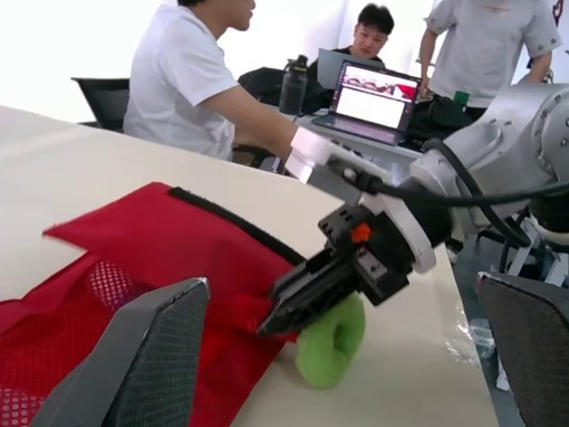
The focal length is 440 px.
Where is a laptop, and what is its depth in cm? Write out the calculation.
Position in the image: (375, 98)
Edges: (335, 92), (412, 113)
Apparent span = √((412 − 335)² + (113 − 92)²) = 80 px
Actual span ≈ 25.6 cm
Depth = focal length × actual span ÷ apparent span = 440 × 25.6 ÷ 80 = 140.8 cm
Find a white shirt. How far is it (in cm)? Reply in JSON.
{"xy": [180, 70], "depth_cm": 91.4}
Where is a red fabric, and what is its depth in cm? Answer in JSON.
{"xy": [3, 333], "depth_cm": 25.5}
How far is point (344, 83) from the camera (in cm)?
140.6
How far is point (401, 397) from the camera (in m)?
0.300
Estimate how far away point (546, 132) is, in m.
0.260
